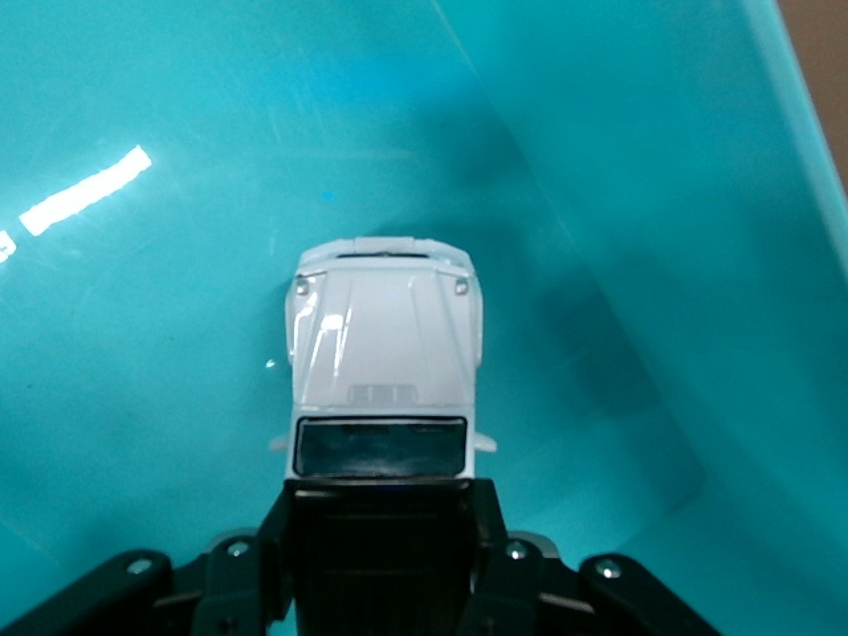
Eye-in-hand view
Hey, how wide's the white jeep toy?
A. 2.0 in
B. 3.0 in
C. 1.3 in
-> A.
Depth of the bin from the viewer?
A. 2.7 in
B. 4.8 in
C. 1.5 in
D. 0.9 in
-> B.
